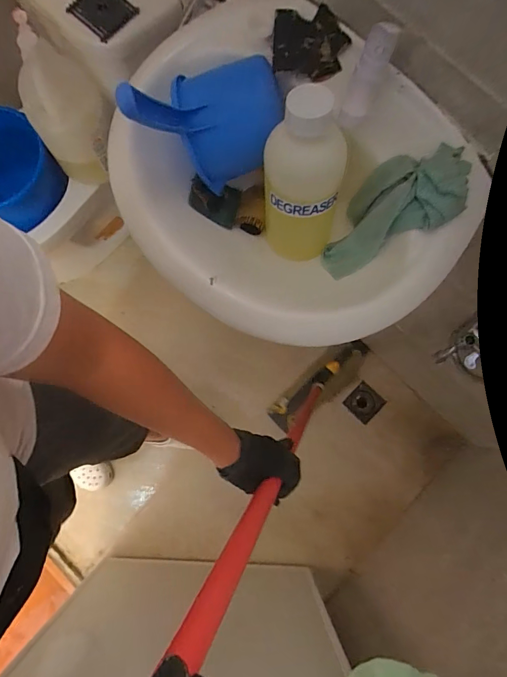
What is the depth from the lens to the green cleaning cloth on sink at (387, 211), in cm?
51.0
